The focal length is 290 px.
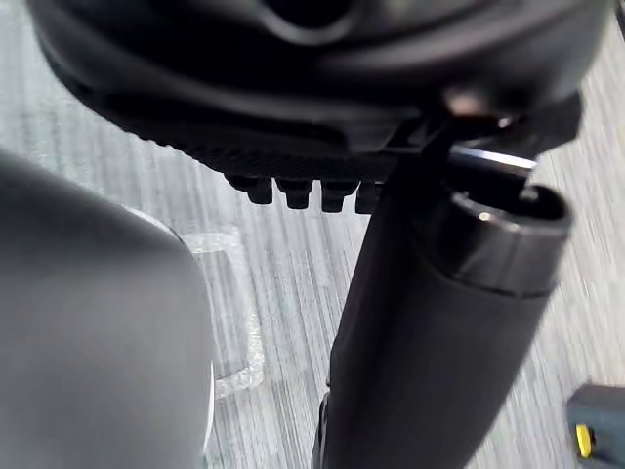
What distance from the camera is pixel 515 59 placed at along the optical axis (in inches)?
2.71

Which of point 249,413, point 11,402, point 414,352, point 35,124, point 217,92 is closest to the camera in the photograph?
point 414,352

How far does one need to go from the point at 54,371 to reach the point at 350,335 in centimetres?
19.0

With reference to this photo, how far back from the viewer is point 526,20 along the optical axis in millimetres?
64

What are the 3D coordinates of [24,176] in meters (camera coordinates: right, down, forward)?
(-0.194, -0.048, 0.185)

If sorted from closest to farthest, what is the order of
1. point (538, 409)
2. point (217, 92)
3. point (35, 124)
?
point (217, 92)
point (35, 124)
point (538, 409)

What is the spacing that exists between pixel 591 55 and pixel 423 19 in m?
0.054

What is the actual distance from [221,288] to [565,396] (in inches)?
55.06

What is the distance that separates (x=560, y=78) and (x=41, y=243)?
0.223 metres

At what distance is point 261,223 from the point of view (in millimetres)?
645

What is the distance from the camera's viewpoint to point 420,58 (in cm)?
6.5

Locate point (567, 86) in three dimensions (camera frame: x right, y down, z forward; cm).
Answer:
(6.0, -4.0, 7.0)

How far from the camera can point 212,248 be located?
0.584 metres

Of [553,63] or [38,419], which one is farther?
[38,419]

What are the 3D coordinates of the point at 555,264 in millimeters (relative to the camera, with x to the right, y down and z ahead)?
(36, 2, 45)

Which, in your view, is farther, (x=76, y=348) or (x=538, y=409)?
(x=538, y=409)

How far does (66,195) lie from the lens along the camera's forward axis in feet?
0.592

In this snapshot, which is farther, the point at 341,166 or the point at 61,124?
the point at 61,124

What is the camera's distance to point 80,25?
0.069 metres

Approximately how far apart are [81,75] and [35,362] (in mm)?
157

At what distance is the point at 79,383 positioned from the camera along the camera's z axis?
16.8 cm

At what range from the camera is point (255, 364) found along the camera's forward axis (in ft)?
1.979

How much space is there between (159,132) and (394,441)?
9.6cm
